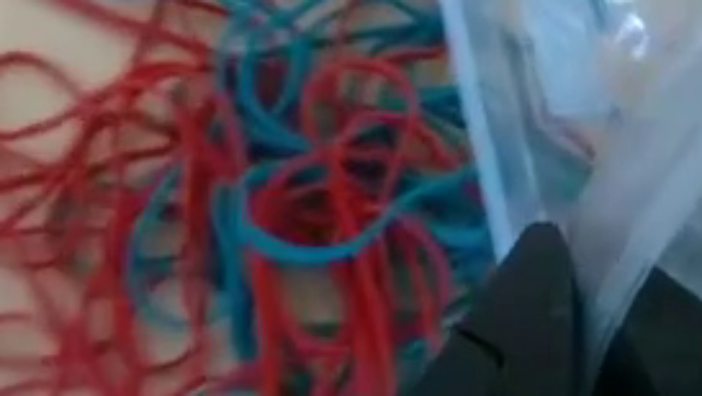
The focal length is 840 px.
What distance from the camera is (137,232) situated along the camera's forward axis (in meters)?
0.209

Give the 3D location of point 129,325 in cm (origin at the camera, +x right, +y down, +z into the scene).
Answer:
(-5.0, 2.9, 20.8)

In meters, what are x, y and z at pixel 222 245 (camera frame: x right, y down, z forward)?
(-0.028, 0.011, 0.202)

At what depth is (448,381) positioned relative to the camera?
0.067 m

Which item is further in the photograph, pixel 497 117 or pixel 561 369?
pixel 497 117

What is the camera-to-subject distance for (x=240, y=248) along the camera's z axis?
0.201 m

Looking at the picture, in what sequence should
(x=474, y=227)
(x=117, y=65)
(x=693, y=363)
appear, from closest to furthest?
1. (x=693, y=363)
2. (x=474, y=227)
3. (x=117, y=65)

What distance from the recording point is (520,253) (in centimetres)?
9.2

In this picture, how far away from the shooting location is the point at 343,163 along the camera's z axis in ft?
0.661

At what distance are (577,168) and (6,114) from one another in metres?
0.146

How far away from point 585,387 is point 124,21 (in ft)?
0.585

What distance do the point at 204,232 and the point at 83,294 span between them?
31 mm

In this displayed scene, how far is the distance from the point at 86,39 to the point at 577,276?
17.8 centimetres

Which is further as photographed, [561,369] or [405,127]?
[405,127]

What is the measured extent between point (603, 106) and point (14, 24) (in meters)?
0.158

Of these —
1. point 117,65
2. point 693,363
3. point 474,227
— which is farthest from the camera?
point 117,65

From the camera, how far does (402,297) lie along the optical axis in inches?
7.94

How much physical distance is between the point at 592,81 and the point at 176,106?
0.364ft

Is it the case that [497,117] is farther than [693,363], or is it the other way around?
[497,117]

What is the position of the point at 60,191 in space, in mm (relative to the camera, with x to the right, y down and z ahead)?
(-69, -2, 216)

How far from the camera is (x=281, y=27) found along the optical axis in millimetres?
227

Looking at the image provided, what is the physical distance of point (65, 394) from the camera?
0.206 metres

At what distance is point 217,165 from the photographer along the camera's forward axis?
0.204 meters
